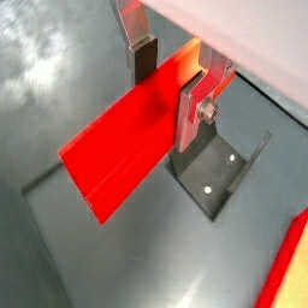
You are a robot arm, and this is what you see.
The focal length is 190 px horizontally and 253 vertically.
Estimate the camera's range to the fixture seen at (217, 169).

33.6 cm.

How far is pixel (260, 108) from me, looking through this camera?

42.8 cm.

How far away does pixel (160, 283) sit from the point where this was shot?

25.4 cm.

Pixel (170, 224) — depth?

29.2 cm.

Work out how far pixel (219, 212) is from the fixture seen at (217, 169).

6.3 cm.

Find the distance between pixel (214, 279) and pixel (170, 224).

8.3 cm.

